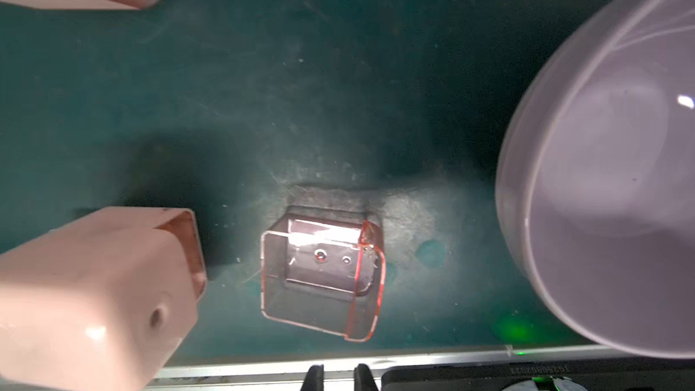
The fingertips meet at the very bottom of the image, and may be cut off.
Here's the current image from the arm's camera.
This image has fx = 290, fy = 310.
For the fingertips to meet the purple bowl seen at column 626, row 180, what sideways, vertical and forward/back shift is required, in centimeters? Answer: right 13.7 centimetres / up 4.4 centimetres / forward 6.5 centimetres
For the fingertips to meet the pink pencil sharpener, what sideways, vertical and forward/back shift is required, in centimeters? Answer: left 9.1 centimetres / up 1.7 centimetres / forward 2.0 centimetres
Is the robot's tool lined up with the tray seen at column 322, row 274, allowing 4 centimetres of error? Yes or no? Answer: yes
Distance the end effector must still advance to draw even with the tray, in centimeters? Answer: 8.4 centimetres
